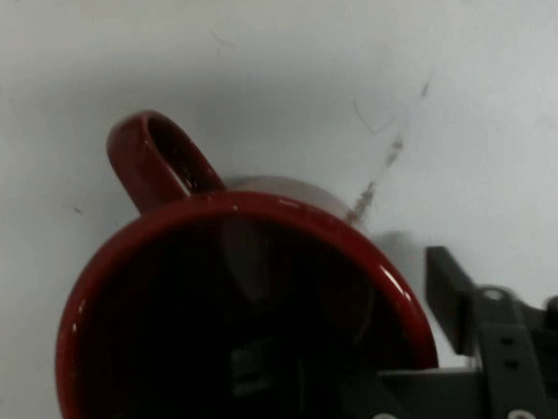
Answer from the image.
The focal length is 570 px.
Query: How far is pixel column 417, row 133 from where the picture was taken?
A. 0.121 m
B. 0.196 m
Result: B
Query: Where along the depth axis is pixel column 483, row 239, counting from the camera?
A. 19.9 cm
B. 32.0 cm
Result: A
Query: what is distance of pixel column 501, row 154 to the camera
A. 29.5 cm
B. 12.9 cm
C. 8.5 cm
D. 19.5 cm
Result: D
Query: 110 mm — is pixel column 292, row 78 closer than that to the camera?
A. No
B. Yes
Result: A
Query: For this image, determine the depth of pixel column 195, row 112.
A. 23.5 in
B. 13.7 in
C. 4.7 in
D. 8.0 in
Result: D
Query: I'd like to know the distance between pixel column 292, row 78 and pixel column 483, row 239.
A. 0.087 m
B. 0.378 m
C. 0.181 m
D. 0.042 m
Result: A
